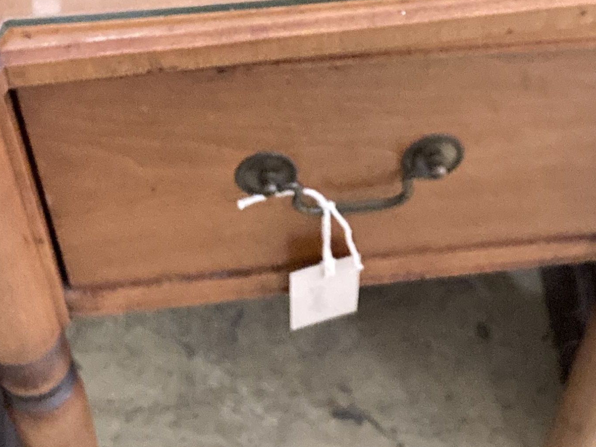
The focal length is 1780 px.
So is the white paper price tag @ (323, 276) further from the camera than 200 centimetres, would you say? No
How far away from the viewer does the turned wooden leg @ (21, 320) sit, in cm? Maybe 80.3 centimetres.
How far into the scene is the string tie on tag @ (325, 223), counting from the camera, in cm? I'd say 80.2 centimetres.
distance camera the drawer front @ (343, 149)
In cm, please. 77.8 centimetres.
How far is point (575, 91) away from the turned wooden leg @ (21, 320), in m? roughly 0.268 metres
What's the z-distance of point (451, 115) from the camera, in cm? I'd estimate 77.3 centimetres.
